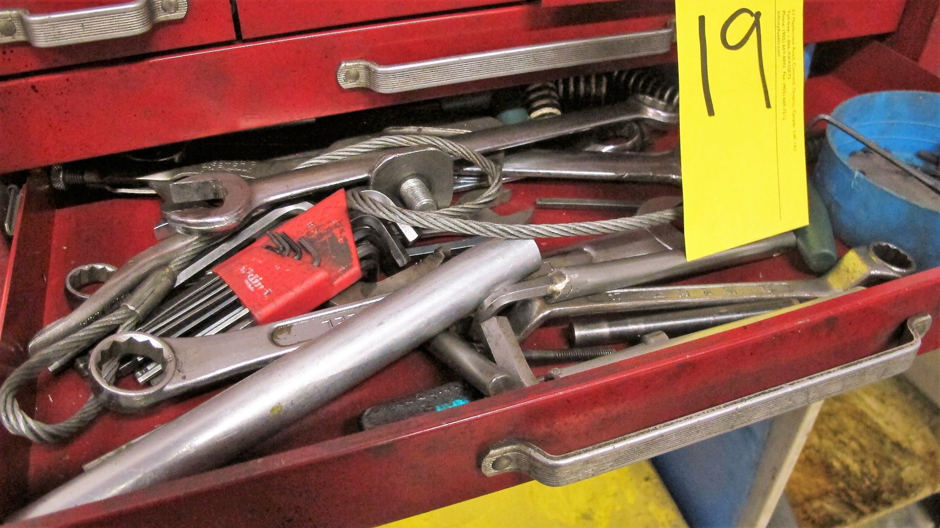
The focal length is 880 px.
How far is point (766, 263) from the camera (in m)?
0.653
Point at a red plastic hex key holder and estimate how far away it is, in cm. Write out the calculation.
Location: (299, 275)
Opposite edges: (241, 300), (352, 228)
Apparent span = sqrt((352 - 241)^2 + (300 - 228)^2) = 132 px
True span ≈ 8.5 cm
Distance = focal length * true span / apparent span = 880 * 8.5 / 132 = 56.7 cm
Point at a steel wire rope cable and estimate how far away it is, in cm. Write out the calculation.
Location: (480, 203)
Opposite edges: (299, 166), (680, 216)
Apparent span = sqrt((680 - 299)^2 + (216 - 166)^2) = 384 px
True span ≈ 25.7 cm
Distance = focal length * true span / apparent span = 880 * 25.7 / 384 = 58.9 cm
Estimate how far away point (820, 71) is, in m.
0.827
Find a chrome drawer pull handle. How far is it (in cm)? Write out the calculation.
Location: (702, 420)
Opposite edges: (484, 472), (916, 352)
Apparent span = sqrt((916 - 484)^2 + (472 - 352)^2) = 448 px
True span ≈ 27.3 cm
Distance = focal length * true span / apparent span = 880 * 27.3 / 448 = 53.6 cm
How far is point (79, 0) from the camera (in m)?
0.522
